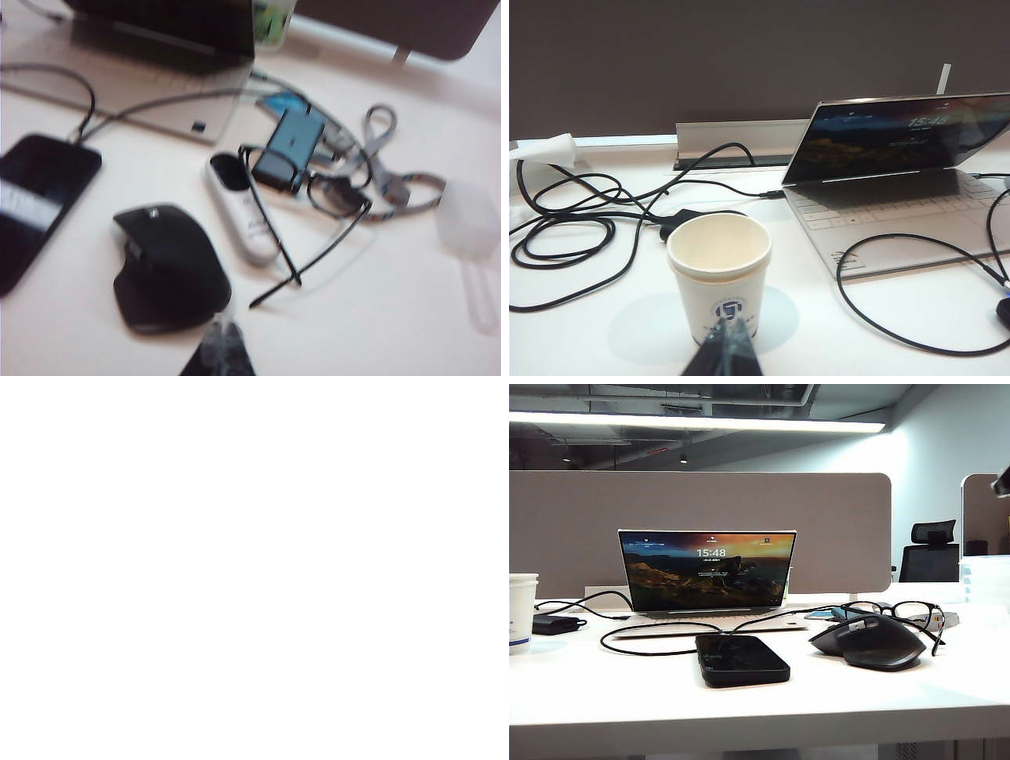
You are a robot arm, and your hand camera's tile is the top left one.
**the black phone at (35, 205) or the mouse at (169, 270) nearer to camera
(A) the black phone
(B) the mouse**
(B) the mouse

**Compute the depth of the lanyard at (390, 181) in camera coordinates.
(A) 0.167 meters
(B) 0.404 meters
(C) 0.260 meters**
(B) 0.404 meters

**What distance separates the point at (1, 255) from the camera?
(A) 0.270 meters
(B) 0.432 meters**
(A) 0.270 meters

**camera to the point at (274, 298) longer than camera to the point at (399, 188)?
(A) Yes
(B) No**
(B) No

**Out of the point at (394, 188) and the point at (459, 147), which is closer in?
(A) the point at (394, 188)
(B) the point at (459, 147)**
(A) the point at (394, 188)

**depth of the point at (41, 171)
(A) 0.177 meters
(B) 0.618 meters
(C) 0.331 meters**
(C) 0.331 meters

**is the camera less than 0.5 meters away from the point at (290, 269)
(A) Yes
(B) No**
(A) Yes

